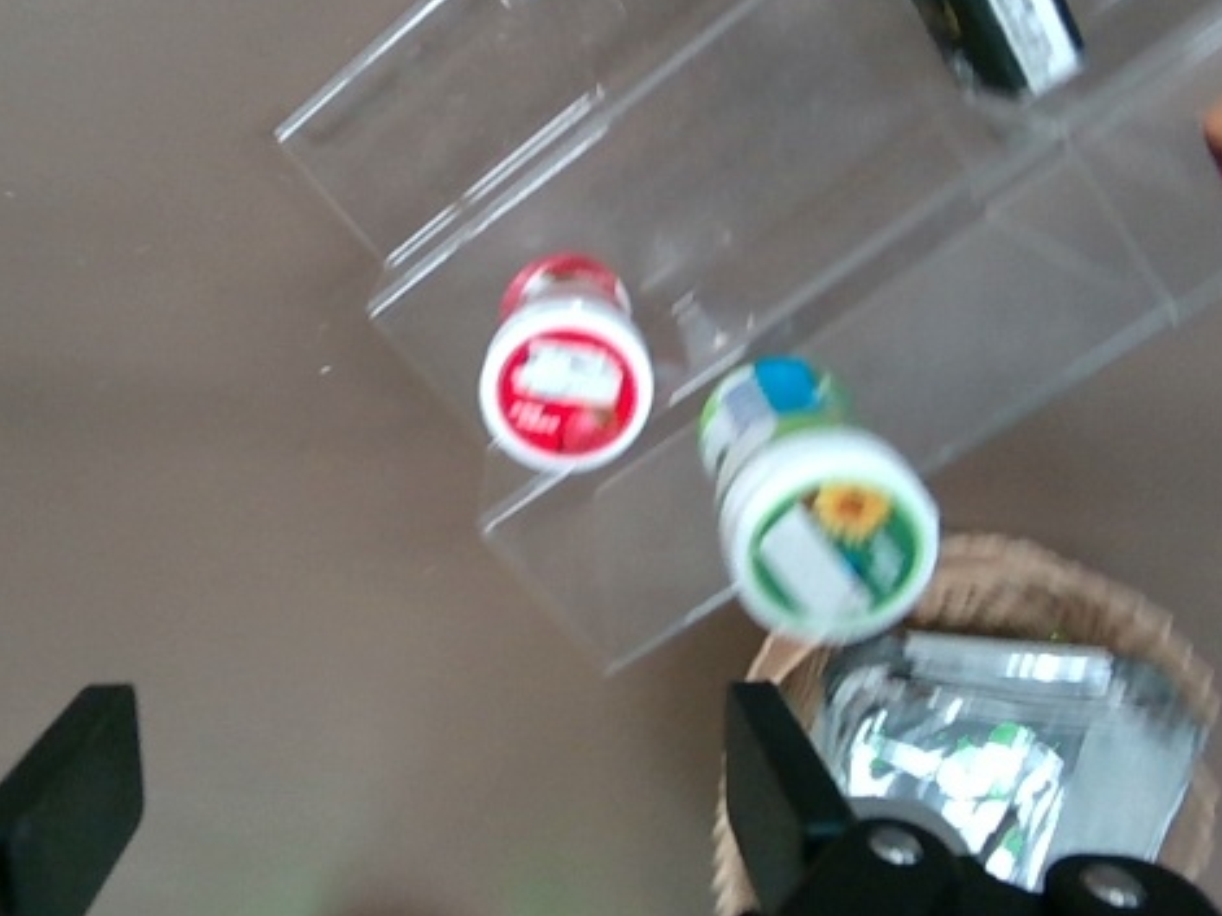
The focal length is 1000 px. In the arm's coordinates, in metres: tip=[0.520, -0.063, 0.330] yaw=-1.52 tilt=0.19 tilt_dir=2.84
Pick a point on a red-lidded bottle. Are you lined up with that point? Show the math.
Red-lidded bottle: pixel (564, 374)
Where the gripper would land: (505, 352)
Offset right in the image ~ 0.019 m
Offset up in the image ~ -0.007 m
Image right, in the arm's axes = (cos(yaw), sin(yaw)) = (cos(-1.52), sin(-1.52)) = (0.051, -0.999)
Image up, in the arm's axes = (-sin(yaw), cos(yaw)) = (0.999, 0.051)
Move = offset right * image right + offset up * image up = 0.019 * (0.051, -0.999) + (-0.007) * (0.999, 0.051) = (-0.006, -0.019) m
New position = tip + move = (0.520, -0.063) + (-0.006, -0.019) = (0.514, -0.082) m
Distance to move = sqrt((-0.006)**2 + (-0.019)**2) = 0.01992 m
Lined up (within 0.02 m)? 0.01992 < 0.02, so yes
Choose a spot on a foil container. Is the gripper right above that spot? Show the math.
Foil container: pixel (1007, 748)
Where the gripper would land: (505, 352)
Offset right in the image ~ 0.229 m
Offset up in the image ~ -0.237 m
Image right, in the arm's axes = (cos(yaw), sin(yaw)) = (cos(-1.52), sin(-1.52)) = (0.051, -0.999)
Image up, in the arm's axes = (-sin(yaw), cos(yaw)) = (0.999, 0.051)
Move = offset right * image right + offset up * image up = 0.229 * (0.051, -0.999) + (-0.237) * (0.999, 0.051) = (-0.225, -0.241) m
New position = tip + move = (0.520, -0.063) + (-0.225, -0.241) = (0.295, -0.304) m
Distance to move = sqrt((-0.225)**2 + (-0.241)**2) = 0.330 m
Lined up (within 0.02 m)? 0.330 >= 0.02, so no
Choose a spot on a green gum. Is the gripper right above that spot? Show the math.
Green gum: pixel (826, 515)
Where the gripper would land: (505, 352)
Offset right in the image ~ 0.087 m
Offset up in the image ~ -0.024 m
Image right, in the arm's axes = (cos(yaw), sin(yaw)) = (cos(-1.52), sin(-1.52)) = (0.051, -0.999)
Image up, in the arm's axes = (-sin(yaw), cos(yaw)) = (0.999, 0.051)
Move = offset right * image right + offset up * image up = 0.087 * (0.051, -0.999) + (-0.024) * (0.999, 0.051) = (-0.020, -0.088) m
New position = tip + move = (0.520, -0.063) + (-0.020, -0.088) = (0.500, -0.151) m
Distance to move = sqrt((-0.020)**2 + (-0.088)**2) = 0.090 m
Lined up (within 0.02 m)? 0.090 >= 0.02, so no
